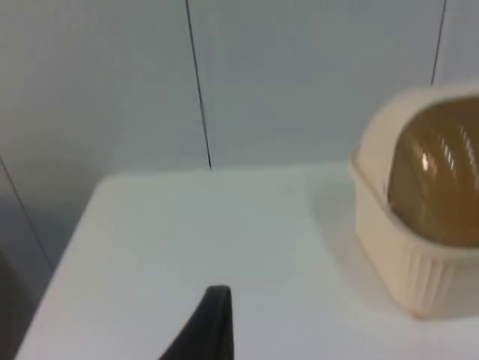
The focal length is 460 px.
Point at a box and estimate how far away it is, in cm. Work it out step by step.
Location: (408, 256)
Endpoints: (415, 88), (415, 316)
Span in the image = 316 − 88 = 228 px
True span ≈ 27.0 cm
Distance = focal length × true span ÷ span in the image = 460 × 27.0 ÷ 228 = 54.5 cm
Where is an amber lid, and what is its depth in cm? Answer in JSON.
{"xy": [441, 176], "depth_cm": 50.0}
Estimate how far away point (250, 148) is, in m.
0.86
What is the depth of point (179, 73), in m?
0.77
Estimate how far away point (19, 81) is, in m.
0.78
